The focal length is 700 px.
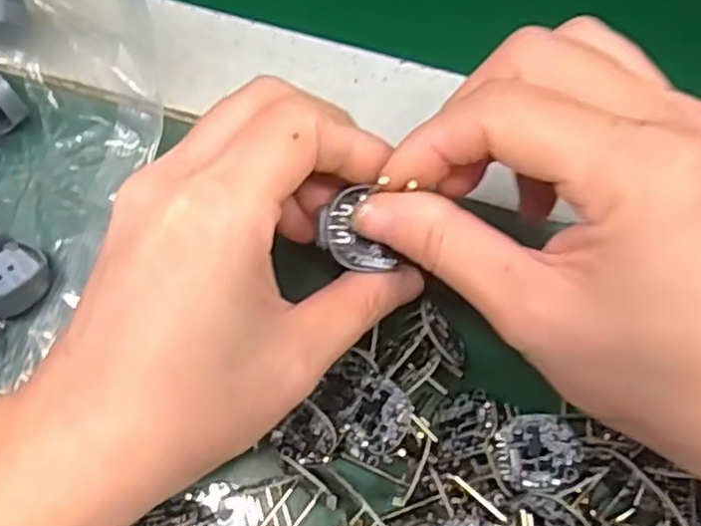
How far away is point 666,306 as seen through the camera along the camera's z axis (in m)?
0.158

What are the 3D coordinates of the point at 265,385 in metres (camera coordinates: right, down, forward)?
(-0.022, 0.031, 0.174)

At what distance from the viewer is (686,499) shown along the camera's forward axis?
23.3 centimetres

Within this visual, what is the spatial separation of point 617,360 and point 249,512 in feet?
0.394

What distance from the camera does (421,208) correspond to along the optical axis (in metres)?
0.186

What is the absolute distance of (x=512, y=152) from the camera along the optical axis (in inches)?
6.43

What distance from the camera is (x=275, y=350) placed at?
0.174m

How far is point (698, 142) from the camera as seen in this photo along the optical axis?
0.151 meters

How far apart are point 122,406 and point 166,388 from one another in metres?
0.012

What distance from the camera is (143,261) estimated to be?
0.160 meters

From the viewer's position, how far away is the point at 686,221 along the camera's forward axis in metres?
0.152

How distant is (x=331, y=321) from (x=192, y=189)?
5.4 cm

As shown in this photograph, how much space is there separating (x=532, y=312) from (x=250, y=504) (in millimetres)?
109

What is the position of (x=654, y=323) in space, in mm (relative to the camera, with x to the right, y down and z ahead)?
(66, 13, 160)

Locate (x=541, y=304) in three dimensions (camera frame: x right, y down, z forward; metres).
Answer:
(0.045, 0.010, 0.173)

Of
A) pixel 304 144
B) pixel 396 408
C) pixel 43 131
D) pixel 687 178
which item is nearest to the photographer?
pixel 687 178

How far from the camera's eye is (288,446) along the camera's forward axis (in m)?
0.219

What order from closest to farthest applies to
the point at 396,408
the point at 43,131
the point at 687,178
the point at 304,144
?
the point at 687,178, the point at 304,144, the point at 396,408, the point at 43,131

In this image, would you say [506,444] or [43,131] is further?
[43,131]

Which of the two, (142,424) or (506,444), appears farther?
(506,444)

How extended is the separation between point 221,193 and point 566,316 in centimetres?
8.6

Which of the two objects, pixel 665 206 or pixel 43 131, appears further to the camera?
pixel 43 131
